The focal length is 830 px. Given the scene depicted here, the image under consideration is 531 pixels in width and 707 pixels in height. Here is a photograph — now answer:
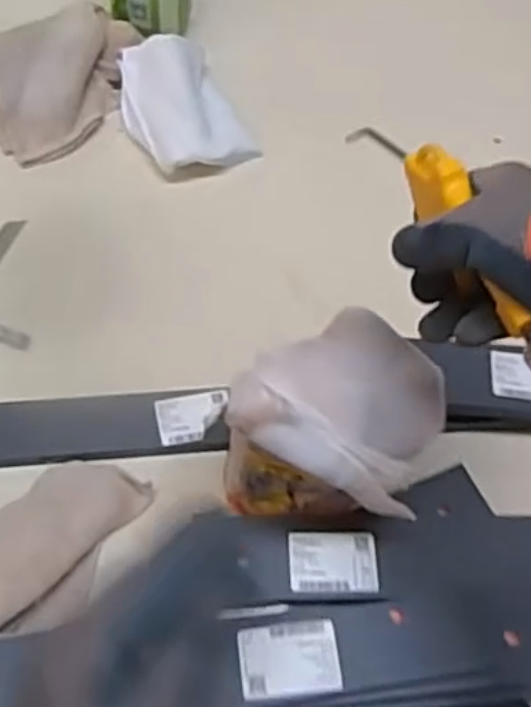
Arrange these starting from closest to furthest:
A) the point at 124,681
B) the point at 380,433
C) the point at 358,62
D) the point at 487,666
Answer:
the point at 124,681
the point at 380,433
the point at 487,666
the point at 358,62

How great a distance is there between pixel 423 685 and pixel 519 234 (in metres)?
0.335

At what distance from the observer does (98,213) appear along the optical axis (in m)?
0.829

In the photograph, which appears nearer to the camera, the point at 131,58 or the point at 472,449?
the point at 472,449

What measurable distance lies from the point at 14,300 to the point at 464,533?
1.439ft

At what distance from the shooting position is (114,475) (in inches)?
25.13

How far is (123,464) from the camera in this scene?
0.642 m

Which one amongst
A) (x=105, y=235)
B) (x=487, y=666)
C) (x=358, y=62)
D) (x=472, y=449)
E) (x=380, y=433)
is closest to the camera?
(x=380, y=433)

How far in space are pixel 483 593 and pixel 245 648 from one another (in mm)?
188

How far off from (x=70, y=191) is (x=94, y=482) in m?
0.332

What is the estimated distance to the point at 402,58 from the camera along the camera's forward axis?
3.152 ft

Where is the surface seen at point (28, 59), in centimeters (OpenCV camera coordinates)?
(-24.3, -30.1, 83.9)

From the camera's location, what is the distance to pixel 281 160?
90.9 centimetres

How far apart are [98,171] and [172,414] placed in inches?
12.19

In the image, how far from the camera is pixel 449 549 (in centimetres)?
61.7

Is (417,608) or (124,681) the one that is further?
(417,608)

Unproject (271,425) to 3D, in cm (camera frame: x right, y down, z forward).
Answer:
(0.3, 3.9, 44.5)

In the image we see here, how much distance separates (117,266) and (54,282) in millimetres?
63

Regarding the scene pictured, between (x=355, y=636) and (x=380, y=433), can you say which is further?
(x=355, y=636)

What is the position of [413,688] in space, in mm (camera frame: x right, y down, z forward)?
(99, 224, 558)

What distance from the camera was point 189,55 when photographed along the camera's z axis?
846mm

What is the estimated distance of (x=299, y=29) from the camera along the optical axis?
987mm

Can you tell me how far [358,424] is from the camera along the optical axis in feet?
1.603
